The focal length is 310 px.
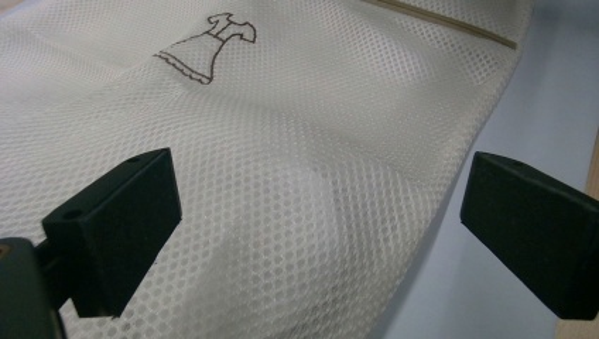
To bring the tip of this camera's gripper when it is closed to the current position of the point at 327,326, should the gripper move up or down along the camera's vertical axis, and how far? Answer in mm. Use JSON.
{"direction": "down", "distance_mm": 56}

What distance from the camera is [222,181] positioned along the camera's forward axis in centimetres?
14.0

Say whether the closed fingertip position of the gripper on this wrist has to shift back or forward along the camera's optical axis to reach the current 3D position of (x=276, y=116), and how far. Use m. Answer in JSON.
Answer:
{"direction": "forward", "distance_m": 0.055}

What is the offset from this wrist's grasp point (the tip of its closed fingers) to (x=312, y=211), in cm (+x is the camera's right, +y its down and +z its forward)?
(-0.4, 1.5, 1.7)

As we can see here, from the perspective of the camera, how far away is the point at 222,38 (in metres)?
0.233

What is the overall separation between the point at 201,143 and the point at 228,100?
1.64 inches

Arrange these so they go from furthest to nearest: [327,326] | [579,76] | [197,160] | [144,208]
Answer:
[579,76]
[197,160]
[327,326]
[144,208]

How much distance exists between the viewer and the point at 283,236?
123 mm

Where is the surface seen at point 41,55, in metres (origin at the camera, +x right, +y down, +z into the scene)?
(-0.208, -0.092, 0.246)

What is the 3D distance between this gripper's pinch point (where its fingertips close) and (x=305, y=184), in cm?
2.4

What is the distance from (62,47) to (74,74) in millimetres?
46

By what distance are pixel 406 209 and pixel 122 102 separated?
0.179 metres

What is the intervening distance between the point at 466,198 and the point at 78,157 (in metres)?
0.179

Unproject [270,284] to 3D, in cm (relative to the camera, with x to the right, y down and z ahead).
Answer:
(-1.1, 4.3, 11.5)

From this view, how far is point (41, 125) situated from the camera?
178mm

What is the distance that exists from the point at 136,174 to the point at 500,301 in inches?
6.08

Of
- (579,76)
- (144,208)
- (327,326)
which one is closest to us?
(144,208)

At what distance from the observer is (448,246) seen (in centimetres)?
15.0

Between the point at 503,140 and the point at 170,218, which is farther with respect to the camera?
the point at 503,140

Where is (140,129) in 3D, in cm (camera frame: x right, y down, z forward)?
(-8.7, -2.2, 16.8)

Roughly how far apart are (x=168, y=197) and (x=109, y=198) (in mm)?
21

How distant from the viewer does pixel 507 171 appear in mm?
78

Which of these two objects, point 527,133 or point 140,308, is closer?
point 140,308

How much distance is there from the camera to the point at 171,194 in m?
0.088

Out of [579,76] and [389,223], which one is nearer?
[389,223]

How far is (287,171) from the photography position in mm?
138

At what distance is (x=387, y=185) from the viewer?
139mm
